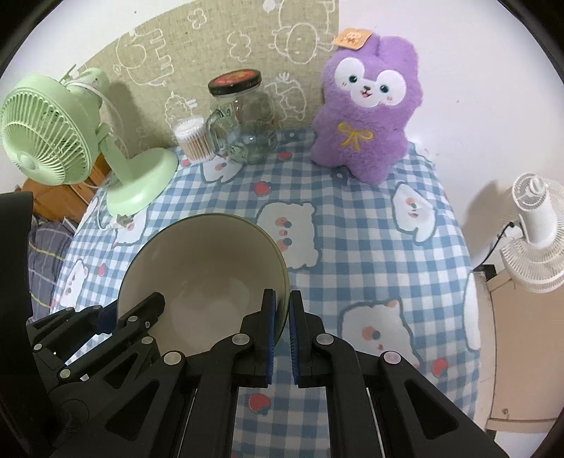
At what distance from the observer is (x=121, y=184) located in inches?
12.80

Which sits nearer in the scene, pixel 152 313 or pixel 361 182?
pixel 152 313

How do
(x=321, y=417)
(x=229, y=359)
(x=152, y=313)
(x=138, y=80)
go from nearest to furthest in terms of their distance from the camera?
(x=229, y=359)
(x=152, y=313)
(x=321, y=417)
(x=138, y=80)

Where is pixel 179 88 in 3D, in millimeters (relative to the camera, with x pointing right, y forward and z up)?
(-175, 276, 266)

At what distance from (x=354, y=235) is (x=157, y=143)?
0.43 metres

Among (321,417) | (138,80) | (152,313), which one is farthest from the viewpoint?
(138,80)

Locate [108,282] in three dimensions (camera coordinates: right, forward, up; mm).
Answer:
(-261, 250, -61)

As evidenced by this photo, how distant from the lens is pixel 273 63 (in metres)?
0.24

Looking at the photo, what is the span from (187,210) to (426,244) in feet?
1.08

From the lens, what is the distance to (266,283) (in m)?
0.15

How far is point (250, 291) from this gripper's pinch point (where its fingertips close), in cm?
4.4

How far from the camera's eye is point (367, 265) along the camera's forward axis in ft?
0.75

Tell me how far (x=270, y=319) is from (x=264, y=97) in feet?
0.91

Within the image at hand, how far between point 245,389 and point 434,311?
8.62 inches

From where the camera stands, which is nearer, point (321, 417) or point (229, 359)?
point (229, 359)

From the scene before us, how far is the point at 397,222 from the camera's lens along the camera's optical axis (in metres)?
0.25

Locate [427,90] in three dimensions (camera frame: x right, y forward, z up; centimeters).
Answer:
(24.6, 23.2, 25.4)

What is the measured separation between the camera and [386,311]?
200mm

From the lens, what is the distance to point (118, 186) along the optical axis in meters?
0.32

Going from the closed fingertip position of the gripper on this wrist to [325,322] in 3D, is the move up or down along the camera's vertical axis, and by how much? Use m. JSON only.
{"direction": "down", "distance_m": 0.044}

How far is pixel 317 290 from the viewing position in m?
0.22

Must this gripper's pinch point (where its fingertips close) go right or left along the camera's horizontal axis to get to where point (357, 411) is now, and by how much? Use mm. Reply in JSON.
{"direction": "right", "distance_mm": 20}

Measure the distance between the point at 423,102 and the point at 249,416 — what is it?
50.5cm

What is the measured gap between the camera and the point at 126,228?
29.3cm

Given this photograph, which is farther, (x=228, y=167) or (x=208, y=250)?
(x=228, y=167)

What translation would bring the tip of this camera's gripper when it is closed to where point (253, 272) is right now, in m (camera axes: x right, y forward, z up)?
(-0.021, 0.032, 0.014)

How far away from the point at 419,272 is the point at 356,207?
115mm
